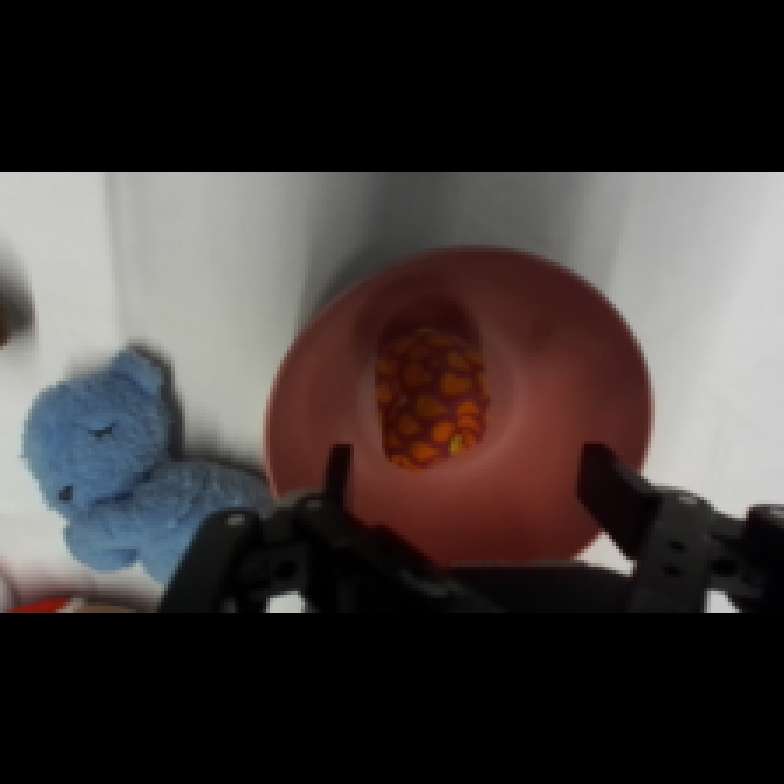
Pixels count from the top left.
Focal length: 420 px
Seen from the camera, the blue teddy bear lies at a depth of 19.7cm.
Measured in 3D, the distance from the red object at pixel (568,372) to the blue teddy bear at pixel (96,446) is 23.3cm.
